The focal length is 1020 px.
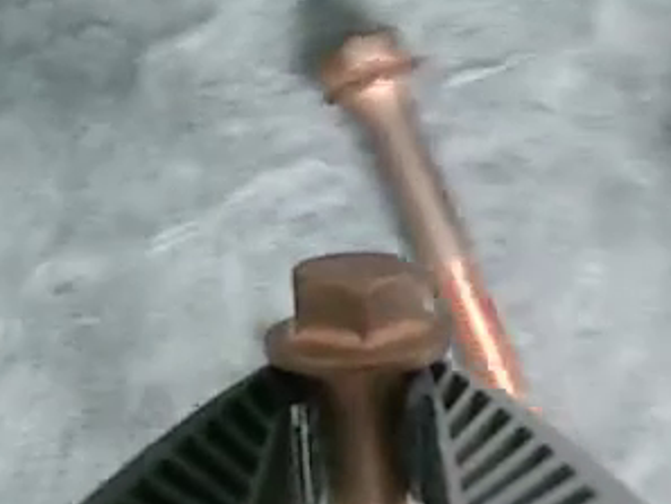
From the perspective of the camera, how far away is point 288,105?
19.2cm

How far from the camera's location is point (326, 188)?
0.193 m

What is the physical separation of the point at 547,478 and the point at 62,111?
123mm

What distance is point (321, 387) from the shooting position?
4.74 inches

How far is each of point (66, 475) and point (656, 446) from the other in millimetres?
114

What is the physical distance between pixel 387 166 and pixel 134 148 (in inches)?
1.84

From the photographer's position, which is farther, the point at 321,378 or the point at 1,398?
the point at 1,398

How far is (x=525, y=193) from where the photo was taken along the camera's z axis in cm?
19.8

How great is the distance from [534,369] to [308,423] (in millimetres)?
90

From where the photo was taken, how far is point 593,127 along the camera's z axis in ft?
0.655

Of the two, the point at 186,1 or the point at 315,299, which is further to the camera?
the point at 186,1

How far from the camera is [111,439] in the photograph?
0.190 meters

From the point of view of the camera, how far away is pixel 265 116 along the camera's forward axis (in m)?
0.191

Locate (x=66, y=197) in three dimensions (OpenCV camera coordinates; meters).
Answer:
(-0.048, -0.010, 0.187)

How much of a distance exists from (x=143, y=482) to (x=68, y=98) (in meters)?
0.099

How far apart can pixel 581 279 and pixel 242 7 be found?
84 millimetres

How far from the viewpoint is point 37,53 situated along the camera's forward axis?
0.609ft

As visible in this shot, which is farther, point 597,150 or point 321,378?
point 597,150

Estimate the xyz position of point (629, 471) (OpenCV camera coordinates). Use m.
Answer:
(0.059, 0.044, 0.203)

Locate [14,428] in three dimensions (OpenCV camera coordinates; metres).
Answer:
(-0.057, 0.031, 0.188)

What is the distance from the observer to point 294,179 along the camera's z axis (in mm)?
192
